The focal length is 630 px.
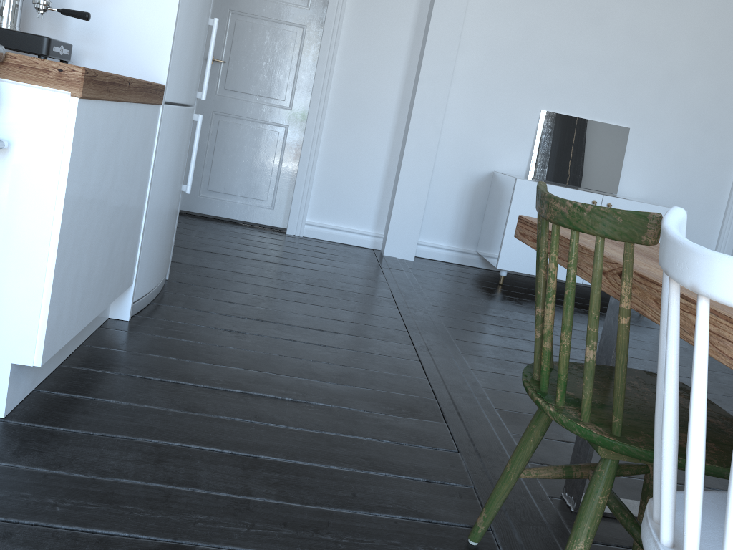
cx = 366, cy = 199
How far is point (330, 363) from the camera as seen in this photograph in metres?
2.31

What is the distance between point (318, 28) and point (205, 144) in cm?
116

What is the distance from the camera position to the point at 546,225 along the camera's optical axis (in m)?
1.22

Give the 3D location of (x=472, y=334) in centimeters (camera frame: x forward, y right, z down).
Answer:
(302, 51, 64)

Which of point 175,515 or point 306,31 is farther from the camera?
point 306,31

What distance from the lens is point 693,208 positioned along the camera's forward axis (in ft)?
15.8

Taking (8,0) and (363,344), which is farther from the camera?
(363,344)

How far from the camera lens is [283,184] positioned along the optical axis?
462cm

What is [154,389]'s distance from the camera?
6.06ft

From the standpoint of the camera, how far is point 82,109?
1.51 m

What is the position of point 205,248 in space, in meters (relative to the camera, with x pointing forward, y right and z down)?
(3.67, -0.94, 0.29)

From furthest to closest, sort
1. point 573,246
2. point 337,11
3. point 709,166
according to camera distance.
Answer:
point 709,166
point 337,11
point 573,246

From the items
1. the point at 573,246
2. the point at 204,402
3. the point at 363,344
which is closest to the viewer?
the point at 573,246

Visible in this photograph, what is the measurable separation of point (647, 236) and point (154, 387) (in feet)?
4.86

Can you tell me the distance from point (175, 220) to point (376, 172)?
2.04m

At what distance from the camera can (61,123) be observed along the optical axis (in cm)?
147

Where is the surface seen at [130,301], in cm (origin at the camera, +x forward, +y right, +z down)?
(232, -87, 38)

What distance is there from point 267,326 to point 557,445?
119 centimetres

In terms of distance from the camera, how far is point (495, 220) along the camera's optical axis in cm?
440

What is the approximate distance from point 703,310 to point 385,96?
13.0 feet

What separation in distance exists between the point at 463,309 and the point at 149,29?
215 centimetres

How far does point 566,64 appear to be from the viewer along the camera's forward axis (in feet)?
15.1

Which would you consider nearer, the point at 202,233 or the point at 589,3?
the point at 202,233
